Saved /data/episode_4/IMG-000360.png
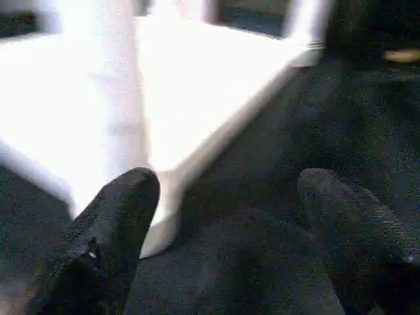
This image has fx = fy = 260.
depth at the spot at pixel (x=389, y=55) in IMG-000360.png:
60 cm
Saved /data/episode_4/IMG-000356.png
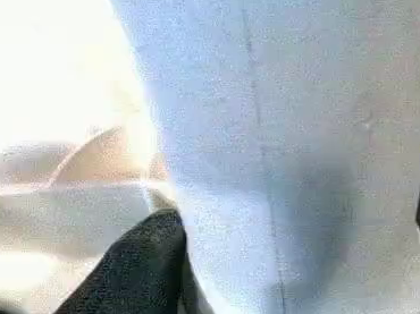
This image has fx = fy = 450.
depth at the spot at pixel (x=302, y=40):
5 cm
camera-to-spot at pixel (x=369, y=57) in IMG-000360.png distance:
61 cm
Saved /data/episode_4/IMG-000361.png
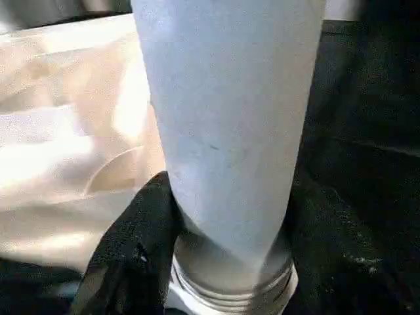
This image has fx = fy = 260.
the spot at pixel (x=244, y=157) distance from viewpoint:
6 cm
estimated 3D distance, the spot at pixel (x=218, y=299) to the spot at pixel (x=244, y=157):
5 cm
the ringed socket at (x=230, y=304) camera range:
8 cm
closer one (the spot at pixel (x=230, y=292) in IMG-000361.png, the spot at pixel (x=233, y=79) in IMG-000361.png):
the spot at pixel (x=233, y=79) in IMG-000361.png
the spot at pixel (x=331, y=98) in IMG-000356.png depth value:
5 cm
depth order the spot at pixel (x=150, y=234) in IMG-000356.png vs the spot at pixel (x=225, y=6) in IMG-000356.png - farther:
the spot at pixel (x=150, y=234) in IMG-000356.png
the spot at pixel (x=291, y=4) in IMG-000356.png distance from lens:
5 cm
